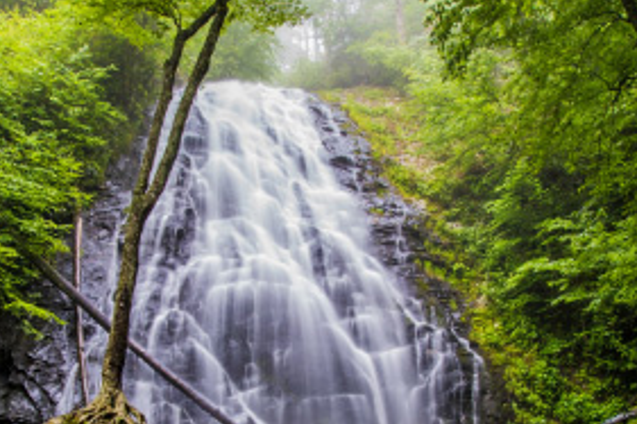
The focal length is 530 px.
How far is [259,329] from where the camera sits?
12.7m

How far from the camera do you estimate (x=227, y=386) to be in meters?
11.3

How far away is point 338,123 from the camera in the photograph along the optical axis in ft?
78.9

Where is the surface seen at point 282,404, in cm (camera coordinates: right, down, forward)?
(-82, 430, 1118)

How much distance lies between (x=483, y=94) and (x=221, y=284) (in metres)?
8.26

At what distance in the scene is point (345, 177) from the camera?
1985 cm

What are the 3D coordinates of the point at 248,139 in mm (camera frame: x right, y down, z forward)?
(-2806, -2663, 20913)

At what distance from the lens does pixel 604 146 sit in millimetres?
9769

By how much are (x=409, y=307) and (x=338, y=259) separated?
2.56m

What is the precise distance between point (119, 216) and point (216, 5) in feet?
29.5

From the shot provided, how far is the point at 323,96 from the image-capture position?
92.2ft

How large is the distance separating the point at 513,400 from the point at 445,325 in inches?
105

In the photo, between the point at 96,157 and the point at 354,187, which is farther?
the point at 354,187

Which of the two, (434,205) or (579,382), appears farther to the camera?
(434,205)

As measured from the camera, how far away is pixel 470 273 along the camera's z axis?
15.3 m

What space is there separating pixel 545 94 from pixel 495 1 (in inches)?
68.2

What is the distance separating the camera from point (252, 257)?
14825 millimetres

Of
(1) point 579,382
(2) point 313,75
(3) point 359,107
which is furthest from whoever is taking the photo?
(2) point 313,75

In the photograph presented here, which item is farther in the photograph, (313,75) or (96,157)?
(313,75)

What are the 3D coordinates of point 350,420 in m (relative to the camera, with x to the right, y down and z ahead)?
(0.67, 4.58, 11.06)

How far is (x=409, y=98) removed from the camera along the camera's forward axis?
28.2 meters

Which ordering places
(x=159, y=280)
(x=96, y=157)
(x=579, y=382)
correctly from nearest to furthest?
1. (x=579, y=382)
2. (x=159, y=280)
3. (x=96, y=157)

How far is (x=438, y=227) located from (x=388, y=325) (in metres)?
4.93
